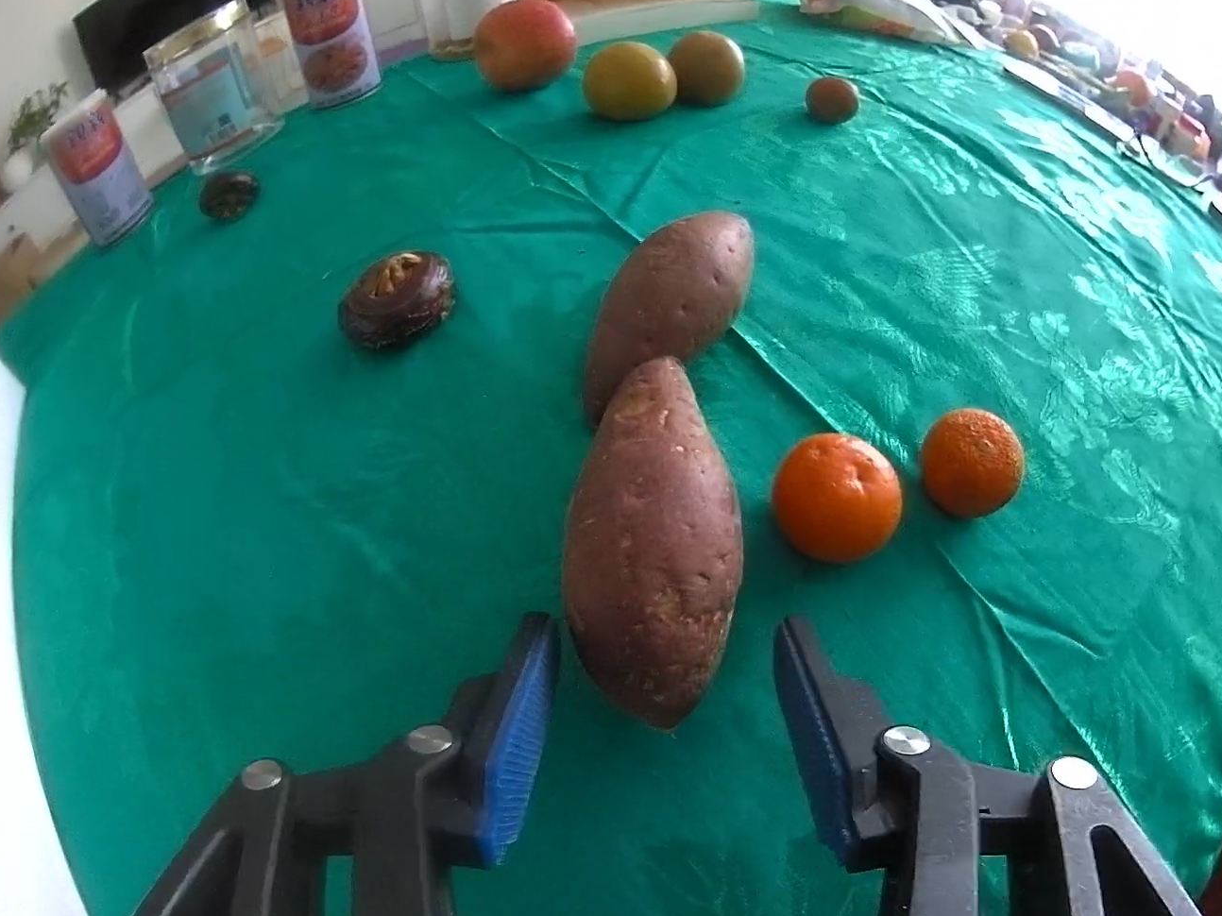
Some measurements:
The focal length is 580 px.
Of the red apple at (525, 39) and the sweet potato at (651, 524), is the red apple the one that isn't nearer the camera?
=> Yes
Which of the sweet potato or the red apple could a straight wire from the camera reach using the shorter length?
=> The sweet potato
